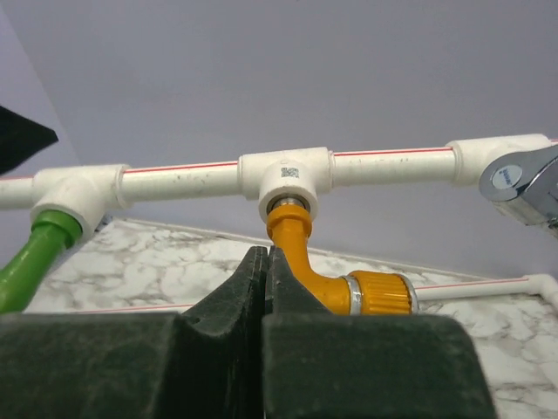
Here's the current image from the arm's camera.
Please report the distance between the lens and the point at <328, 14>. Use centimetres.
47.0

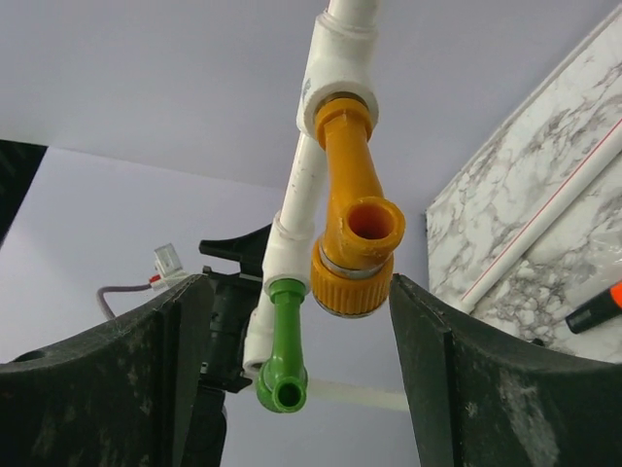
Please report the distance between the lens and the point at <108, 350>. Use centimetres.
7.8

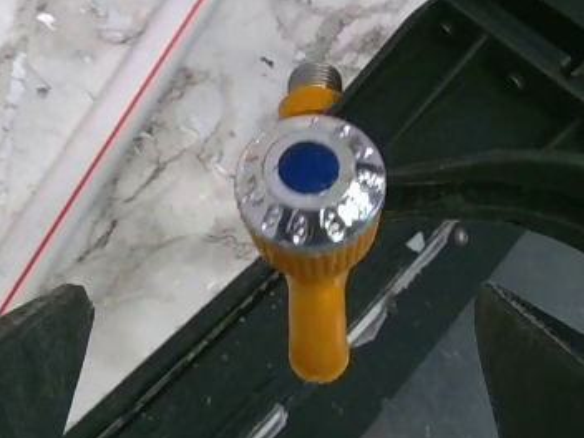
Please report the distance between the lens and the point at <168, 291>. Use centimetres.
37.0

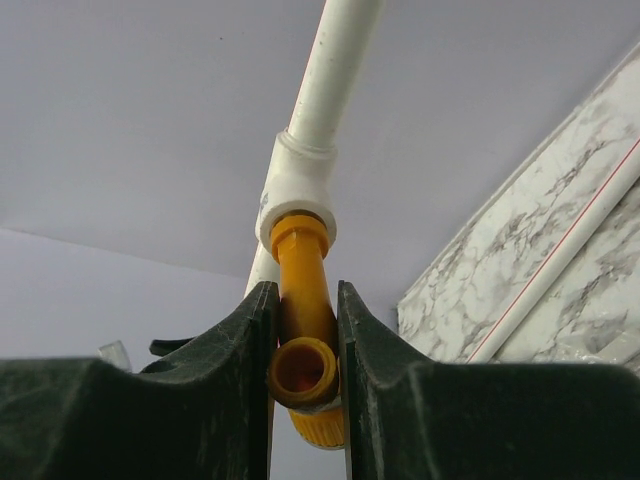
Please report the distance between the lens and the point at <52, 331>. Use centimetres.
74.8

